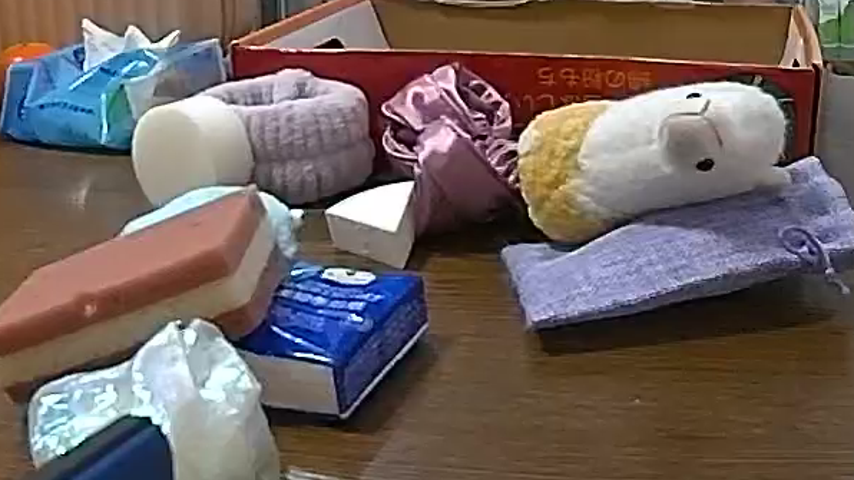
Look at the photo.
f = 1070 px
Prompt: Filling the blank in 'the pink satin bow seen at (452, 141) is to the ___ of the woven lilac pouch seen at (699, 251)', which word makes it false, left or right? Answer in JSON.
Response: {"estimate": "right"}

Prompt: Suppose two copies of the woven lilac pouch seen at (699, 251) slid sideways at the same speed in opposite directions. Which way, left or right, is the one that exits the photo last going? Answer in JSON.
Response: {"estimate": "left"}

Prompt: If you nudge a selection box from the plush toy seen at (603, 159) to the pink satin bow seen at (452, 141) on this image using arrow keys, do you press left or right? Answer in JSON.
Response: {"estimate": "left"}

